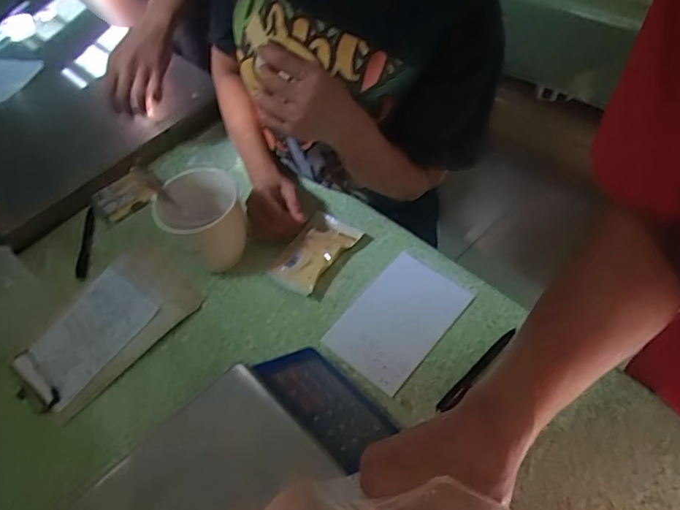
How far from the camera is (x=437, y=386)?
54.2 centimetres

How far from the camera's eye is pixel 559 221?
153.7 cm

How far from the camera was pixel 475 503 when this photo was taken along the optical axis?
0.263 metres

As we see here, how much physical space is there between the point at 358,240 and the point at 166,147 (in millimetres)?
363

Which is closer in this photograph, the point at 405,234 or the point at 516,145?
the point at 405,234

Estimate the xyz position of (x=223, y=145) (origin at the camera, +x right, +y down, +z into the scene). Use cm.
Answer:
(-19.2, -18.1, 79.8)

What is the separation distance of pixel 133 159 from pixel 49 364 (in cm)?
33.6

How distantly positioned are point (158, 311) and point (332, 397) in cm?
25.8

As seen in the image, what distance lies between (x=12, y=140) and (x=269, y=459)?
29.32 inches

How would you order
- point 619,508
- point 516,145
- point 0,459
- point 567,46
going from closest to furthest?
point 619,508 < point 0,459 < point 567,46 < point 516,145

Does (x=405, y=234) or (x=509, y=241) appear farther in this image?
(x=509, y=241)

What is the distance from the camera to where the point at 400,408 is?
1.741ft

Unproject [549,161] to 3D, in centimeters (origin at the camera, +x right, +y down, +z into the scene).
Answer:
(62.8, -28.0, 150.4)

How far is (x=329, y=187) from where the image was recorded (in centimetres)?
71.8

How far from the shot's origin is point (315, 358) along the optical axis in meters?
0.541

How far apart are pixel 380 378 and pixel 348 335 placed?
64 millimetres

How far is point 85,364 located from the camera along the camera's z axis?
1.878ft

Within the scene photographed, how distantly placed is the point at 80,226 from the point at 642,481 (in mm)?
731

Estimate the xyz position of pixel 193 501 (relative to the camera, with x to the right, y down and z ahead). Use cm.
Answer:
(-11.6, 19.6, 38.3)

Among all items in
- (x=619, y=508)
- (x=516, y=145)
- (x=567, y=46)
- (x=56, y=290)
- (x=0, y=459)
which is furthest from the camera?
(x=516, y=145)

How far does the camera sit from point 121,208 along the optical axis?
70.9cm

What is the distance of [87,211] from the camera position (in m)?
0.695
